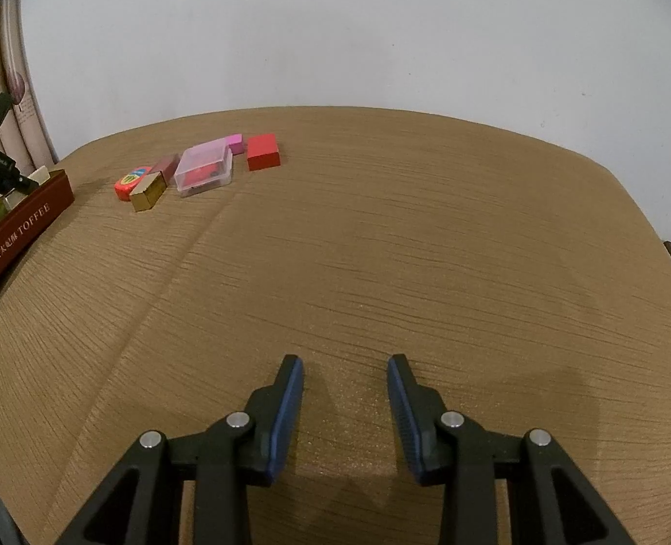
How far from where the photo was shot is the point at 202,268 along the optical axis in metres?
0.19

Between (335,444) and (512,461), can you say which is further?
(335,444)

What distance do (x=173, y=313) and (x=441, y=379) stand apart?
0.16 meters

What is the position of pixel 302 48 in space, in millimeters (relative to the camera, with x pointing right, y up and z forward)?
(-56, 357, 376)

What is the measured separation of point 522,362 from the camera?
130 mm

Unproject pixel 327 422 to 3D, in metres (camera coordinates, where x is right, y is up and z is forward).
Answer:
(-0.004, -0.066, 0.120)

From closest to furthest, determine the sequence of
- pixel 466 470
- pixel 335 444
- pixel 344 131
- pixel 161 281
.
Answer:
pixel 466 470 → pixel 335 444 → pixel 161 281 → pixel 344 131

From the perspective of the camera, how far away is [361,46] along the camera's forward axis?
35.7 centimetres

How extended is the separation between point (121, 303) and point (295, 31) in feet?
1.47

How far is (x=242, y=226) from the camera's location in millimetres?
218

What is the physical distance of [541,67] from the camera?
290 millimetres

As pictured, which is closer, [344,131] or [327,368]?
[327,368]

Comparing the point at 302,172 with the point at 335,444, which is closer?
the point at 335,444

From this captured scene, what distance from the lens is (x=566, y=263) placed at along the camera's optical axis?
17.4 centimetres

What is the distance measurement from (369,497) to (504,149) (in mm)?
380

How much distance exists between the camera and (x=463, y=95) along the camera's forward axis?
0.37 m

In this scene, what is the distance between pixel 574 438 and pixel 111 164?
0.62m

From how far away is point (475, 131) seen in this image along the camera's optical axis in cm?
34.7

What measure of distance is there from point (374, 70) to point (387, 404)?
451mm

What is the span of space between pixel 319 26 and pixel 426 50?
6.54 inches

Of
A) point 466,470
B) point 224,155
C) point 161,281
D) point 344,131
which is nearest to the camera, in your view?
point 466,470

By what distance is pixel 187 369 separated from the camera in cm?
14.1

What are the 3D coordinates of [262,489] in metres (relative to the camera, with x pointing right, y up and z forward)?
(-0.032, -0.091, 0.099)
